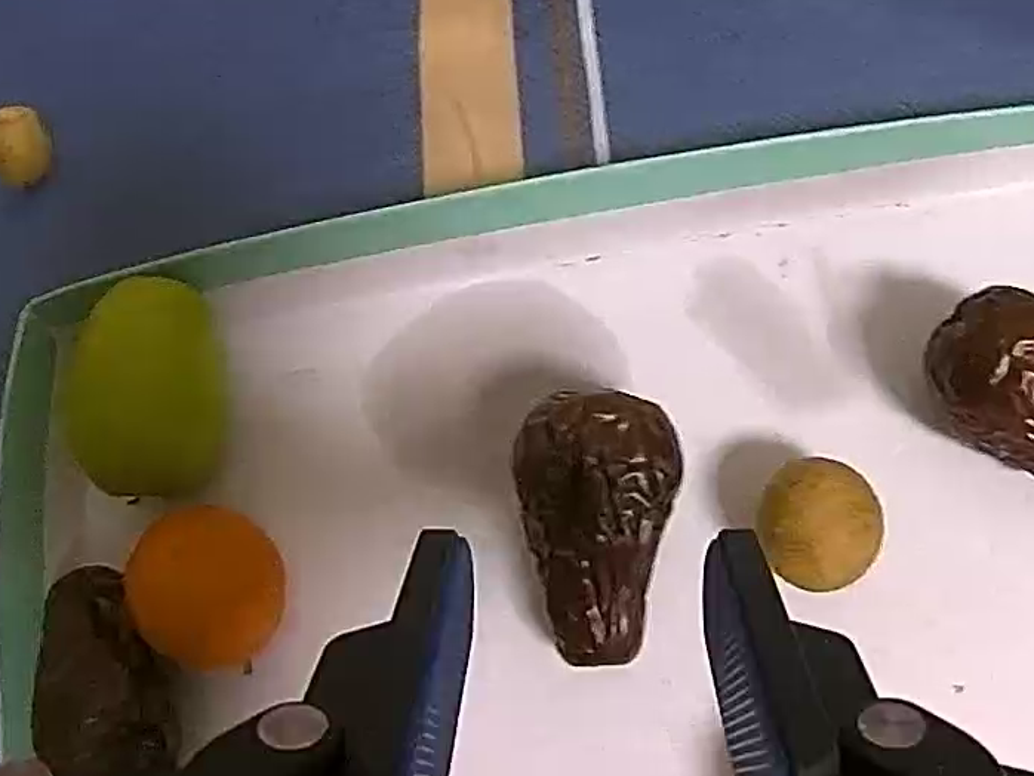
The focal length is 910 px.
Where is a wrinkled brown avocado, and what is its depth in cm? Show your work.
Position in the image: (594, 465)
Edge pixels: (597, 391), (597, 665)
Apparent span = 665 − 391 = 274 px
Actual span ≈ 5.3 cm
Depth = focal length × actual span ÷ apparent span = 910 × 5.3 ÷ 274 = 17.6 cm
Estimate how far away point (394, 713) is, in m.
0.080
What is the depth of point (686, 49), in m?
0.232
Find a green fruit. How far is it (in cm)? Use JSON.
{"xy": [141, 378], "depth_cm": 17.5}
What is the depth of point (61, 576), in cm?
18.6
